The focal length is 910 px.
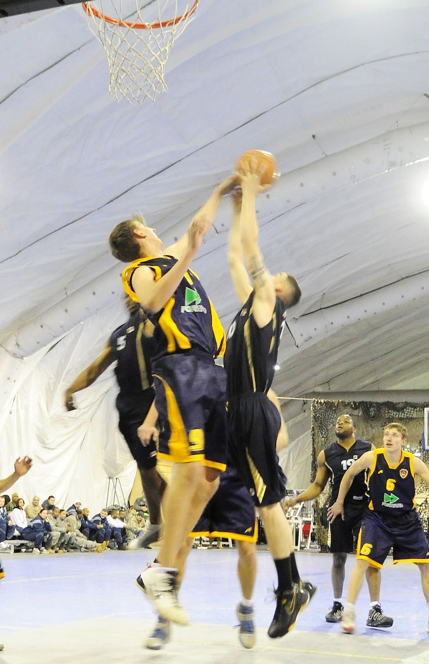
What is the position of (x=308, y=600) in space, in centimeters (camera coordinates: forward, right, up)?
(475, 49, -141)

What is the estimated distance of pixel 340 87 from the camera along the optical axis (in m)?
14.1

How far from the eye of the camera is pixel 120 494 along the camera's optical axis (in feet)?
76.5

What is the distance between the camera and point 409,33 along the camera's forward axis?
42.0 feet

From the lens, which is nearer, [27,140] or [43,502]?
[27,140]

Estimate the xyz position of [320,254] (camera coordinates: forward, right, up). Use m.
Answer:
(20.05, 2.27, 1.67)

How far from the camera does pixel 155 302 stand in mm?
4656

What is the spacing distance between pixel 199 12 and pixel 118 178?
367 cm

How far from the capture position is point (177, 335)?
495 cm

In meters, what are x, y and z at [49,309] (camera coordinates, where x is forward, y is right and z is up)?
(17.12, -3.12, 0.43)

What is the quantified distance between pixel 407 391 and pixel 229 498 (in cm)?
1974

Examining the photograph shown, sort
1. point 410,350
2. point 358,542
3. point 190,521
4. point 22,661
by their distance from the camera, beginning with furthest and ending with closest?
point 410,350, point 358,542, point 22,661, point 190,521

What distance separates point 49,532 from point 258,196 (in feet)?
27.1

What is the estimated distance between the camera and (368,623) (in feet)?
27.2

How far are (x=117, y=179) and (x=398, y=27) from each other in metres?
4.53

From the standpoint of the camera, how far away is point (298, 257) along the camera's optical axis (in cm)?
1961

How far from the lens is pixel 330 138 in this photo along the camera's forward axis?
15.7 metres

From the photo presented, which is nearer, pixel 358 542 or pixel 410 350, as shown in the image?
pixel 358 542

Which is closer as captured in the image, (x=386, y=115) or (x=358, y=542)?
(x=358, y=542)

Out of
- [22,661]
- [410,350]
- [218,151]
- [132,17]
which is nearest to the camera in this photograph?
[22,661]

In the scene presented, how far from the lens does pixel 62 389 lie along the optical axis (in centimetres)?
1947

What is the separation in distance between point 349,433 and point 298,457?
24845mm

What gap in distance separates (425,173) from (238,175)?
536 inches
